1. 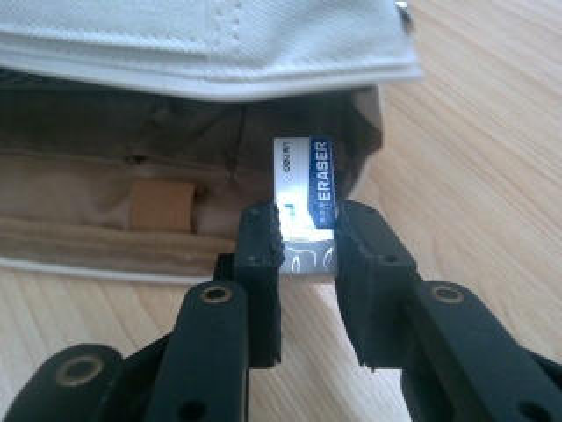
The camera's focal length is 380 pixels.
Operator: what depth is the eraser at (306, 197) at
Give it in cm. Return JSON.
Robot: {"value_cm": 9.9}
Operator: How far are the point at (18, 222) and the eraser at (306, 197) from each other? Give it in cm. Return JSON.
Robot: {"value_cm": 12.8}
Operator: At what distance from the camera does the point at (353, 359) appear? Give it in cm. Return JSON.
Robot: {"value_cm": 13.1}
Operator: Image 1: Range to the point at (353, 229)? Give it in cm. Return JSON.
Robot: {"value_cm": 8.8}
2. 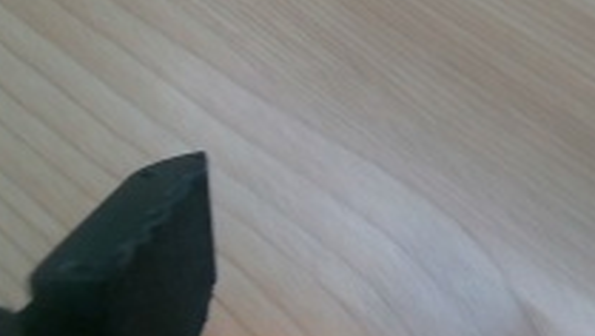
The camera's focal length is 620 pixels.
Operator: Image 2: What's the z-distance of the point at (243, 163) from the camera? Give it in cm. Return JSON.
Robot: {"value_cm": 16.1}
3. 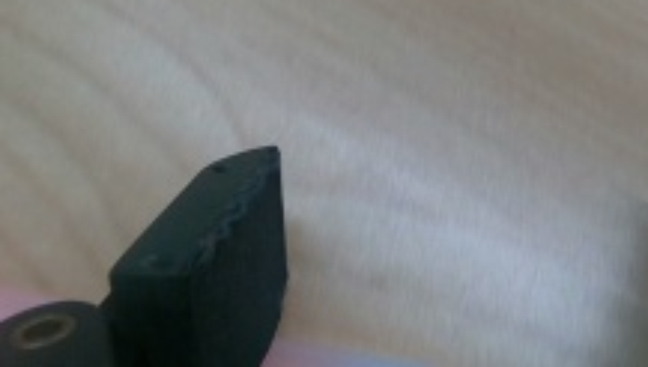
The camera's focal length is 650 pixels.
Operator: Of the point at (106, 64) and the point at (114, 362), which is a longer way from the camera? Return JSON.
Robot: {"value": "point at (106, 64)"}
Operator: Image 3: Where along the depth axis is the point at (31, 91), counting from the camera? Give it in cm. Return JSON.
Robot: {"value_cm": 13.0}
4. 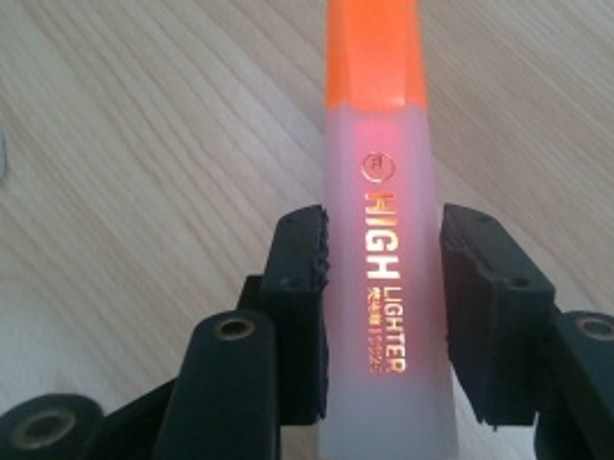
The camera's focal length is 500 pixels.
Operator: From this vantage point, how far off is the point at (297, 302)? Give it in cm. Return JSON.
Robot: {"value_cm": 7.1}
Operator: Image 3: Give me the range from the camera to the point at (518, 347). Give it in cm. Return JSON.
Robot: {"value_cm": 10.2}
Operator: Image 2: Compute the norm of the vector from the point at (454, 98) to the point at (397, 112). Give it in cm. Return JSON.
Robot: {"value_cm": 1.6}
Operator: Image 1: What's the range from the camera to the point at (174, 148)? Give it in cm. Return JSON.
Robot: {"value_cm": 16.9}
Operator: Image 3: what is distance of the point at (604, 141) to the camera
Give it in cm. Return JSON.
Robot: {"value_cm": 11.2}
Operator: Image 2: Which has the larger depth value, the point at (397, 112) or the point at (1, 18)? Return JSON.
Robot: {"value": "point at (1, 18)"}
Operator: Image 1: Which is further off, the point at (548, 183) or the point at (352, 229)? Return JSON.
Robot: {"value": "point at (548, 183)"}
